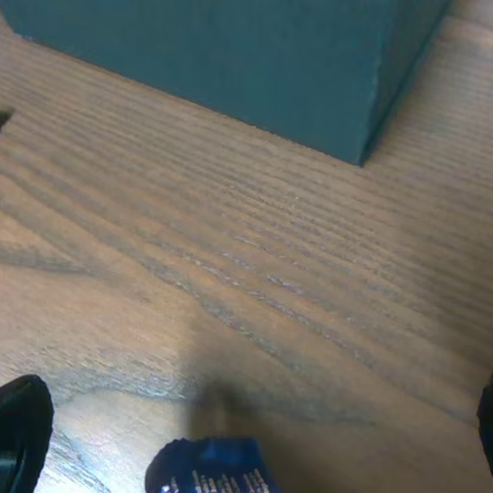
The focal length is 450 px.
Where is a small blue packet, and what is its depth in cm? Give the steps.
Position in the image: (212, 464)
Edge pixels: (149, 465), (263, 465)
Size in the image = 263 − 149 = 114 px
Real size ≈ 3.1 cm
Depth = focal length × real size / size in the image = 450 × 3.1 / 114 = 12.2 cm
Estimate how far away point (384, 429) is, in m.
0.138
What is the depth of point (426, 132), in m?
0.192
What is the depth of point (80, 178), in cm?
19.2
